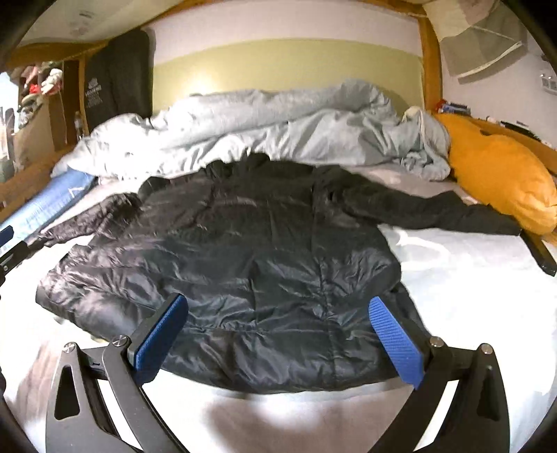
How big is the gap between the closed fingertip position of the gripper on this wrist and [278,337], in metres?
0.059

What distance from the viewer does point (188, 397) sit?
119 millimetres

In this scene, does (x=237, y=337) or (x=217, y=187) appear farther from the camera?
(x=217, y=187)

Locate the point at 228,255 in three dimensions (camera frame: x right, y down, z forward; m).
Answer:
(-0.056, 0.027, 0.240)

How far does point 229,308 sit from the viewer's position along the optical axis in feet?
0.571

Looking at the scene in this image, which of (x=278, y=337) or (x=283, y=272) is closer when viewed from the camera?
(x=278, y=337)

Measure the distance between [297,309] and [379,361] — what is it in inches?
3.46

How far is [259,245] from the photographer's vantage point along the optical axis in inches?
10.24

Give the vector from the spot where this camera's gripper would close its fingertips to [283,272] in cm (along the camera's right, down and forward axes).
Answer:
(0.6, 0.5, 8.9)

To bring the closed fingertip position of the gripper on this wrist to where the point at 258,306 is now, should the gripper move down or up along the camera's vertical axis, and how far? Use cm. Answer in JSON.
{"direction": "down", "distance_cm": 2.9}

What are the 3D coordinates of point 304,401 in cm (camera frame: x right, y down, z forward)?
(2.0, 12.3, 11.8)

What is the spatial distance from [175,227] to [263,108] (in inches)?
19.25

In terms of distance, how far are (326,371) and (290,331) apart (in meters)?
0.047

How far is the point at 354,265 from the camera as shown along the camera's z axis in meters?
0.210

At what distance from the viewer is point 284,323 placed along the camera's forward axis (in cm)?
17.3

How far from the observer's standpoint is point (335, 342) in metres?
0.153

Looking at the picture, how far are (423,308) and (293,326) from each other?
0.140 m

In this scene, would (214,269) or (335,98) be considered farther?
(335,98)

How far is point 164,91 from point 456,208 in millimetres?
1286

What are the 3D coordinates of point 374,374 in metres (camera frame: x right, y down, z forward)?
(0.073, 0.107, 0.122)

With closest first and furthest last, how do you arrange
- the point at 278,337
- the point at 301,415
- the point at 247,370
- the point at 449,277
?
the point at 301,415 < the point at 247,370 < the point at 278,337 < the point at 449,277

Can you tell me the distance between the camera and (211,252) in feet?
0.806

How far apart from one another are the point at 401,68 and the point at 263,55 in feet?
2.353

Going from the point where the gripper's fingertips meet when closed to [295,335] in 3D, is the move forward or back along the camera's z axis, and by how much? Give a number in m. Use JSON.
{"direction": "forward", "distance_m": 0.033}

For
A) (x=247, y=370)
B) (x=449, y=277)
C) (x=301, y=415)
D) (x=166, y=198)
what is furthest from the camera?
(x=166, y=198)

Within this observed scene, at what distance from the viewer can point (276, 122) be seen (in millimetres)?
625

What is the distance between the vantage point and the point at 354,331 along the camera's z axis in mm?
159
